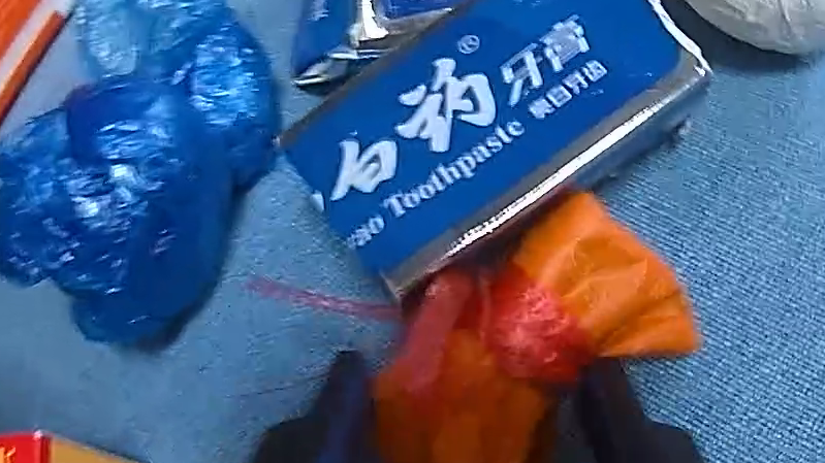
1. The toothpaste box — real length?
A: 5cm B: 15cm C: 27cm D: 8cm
D
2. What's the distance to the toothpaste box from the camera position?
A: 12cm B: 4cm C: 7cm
A
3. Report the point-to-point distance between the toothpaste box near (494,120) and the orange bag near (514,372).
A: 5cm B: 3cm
A
